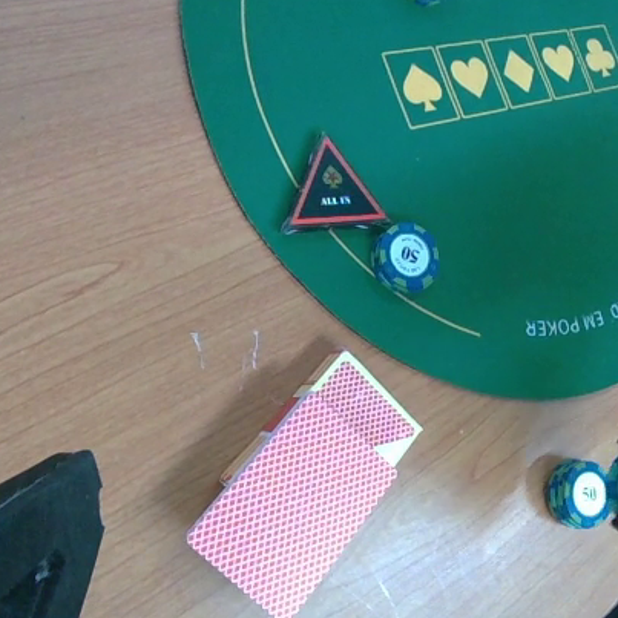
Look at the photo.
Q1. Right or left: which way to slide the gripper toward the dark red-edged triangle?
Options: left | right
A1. left

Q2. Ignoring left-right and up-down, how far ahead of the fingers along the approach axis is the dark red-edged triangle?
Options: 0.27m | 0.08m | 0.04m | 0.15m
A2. 0.27m

